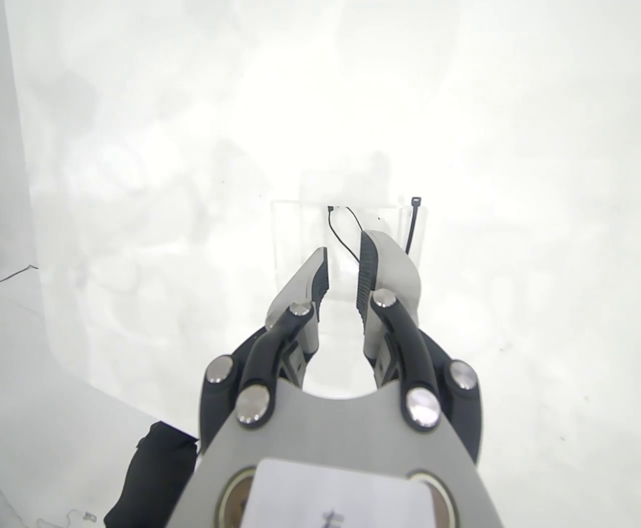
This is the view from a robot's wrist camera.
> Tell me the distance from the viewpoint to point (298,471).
Approx. 4.9 centimetres.
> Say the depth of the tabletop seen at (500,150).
Approx. 14.4 centimetres.
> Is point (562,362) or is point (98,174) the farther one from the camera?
Point (98,174).
